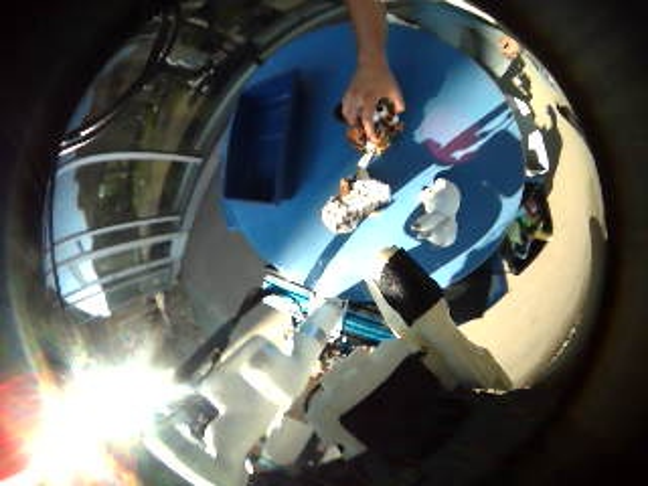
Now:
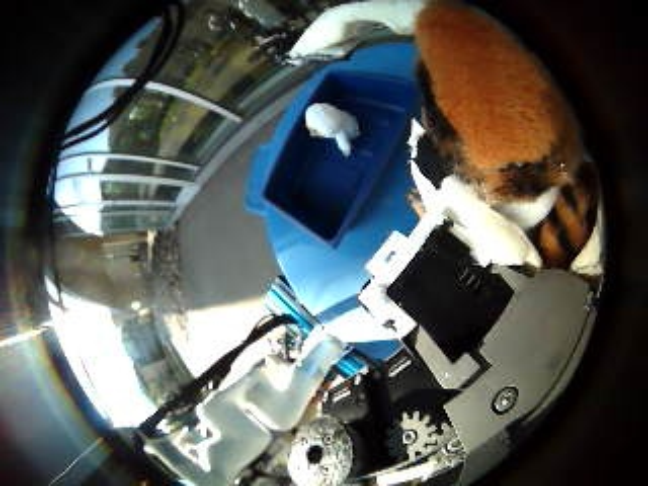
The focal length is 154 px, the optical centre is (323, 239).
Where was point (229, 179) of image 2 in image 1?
[210, 215]
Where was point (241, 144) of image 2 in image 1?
[210, 181]
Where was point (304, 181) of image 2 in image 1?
[254, 175]
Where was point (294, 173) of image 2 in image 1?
[244, 172]
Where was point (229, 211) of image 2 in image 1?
[220, 244]
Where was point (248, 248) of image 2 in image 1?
[247, 270]
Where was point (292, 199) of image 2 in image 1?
[250, 193]
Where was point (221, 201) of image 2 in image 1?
[210, 238]
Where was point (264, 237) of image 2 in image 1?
[257, 254]
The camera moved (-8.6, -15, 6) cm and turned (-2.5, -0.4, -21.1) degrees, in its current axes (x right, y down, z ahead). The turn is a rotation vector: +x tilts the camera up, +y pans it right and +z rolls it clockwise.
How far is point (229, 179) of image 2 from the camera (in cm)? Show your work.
Match in image 1: (210, 215)
Lens distortion: too large to triangulate
Estimated depth: about 172.8 cm
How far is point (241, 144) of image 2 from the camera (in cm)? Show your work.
Match in image 1: (210, 181)
Lens distortion: too large to triangulate
Estimated depth: about 161.0 cm
